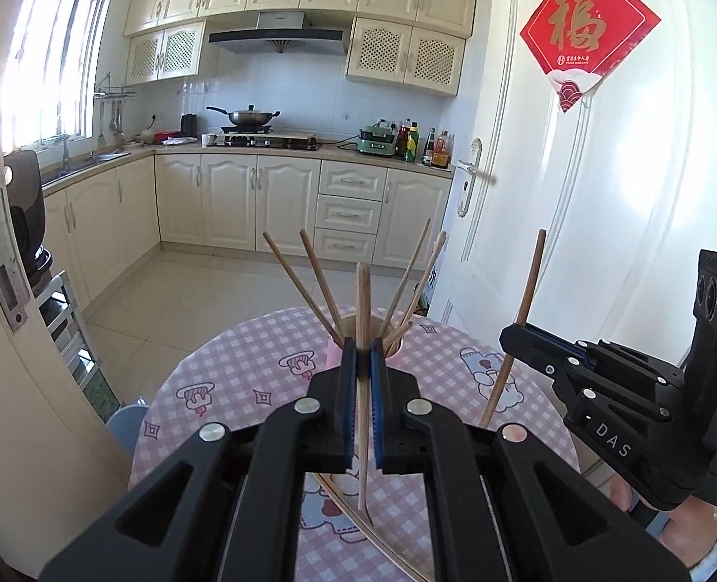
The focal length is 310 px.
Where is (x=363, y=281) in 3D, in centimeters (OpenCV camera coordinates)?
(0.2, -0.4, 14.0)

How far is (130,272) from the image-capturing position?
5.295ft

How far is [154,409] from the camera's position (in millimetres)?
298

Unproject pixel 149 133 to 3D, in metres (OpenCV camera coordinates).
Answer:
(-1.748, -1.260, 1.840)

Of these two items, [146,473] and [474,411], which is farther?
[474,411]

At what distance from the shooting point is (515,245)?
651 mm

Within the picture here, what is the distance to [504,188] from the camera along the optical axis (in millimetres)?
689

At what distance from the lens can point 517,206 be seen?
25.13 inches

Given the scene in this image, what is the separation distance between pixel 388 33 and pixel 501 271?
1.767m

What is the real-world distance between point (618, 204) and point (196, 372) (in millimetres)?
699

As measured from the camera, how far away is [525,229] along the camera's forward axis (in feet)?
2.005

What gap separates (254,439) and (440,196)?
191.8 cm

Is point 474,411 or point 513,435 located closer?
point 513,435

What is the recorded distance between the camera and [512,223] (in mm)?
661

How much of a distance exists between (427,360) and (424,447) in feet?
1.317

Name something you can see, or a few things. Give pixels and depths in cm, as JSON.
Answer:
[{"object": "white door", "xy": [608, 241], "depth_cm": 38.6}, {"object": "pink checked cloth", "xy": [241, 375], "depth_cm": 38.1}, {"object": "wooden chopstick", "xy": [363, 301], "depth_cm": 13.6}]

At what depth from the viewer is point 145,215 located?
5.537 feet

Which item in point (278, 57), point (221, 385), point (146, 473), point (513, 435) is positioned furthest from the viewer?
point (278, 57)
